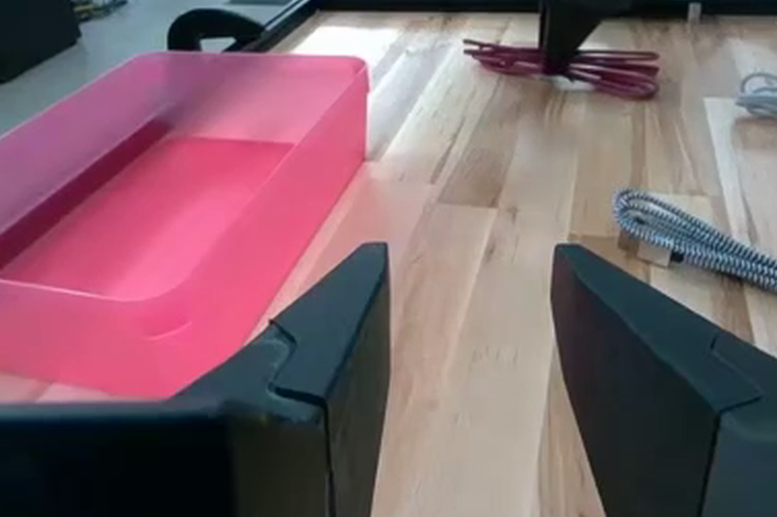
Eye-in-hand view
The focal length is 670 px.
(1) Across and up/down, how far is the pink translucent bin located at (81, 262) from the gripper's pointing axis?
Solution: 0.209 meters to the left / 0.127 meters down
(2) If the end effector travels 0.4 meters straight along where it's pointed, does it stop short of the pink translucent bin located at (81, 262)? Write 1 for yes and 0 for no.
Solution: 0
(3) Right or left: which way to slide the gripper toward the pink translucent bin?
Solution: left
